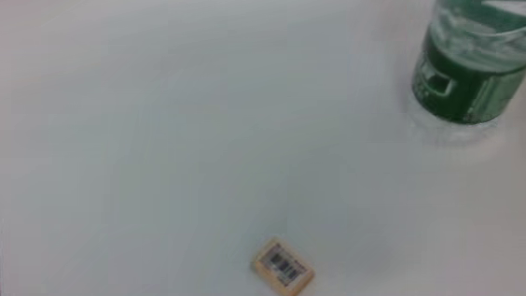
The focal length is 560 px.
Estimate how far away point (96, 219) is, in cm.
35.8
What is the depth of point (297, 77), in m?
0.396
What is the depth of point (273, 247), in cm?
32.7
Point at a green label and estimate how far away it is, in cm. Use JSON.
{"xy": [464, 95], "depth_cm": 31.9}
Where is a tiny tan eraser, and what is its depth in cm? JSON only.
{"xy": [280, 266], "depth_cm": 32.1}
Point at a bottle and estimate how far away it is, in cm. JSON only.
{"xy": [471, 69], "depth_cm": 30.0}
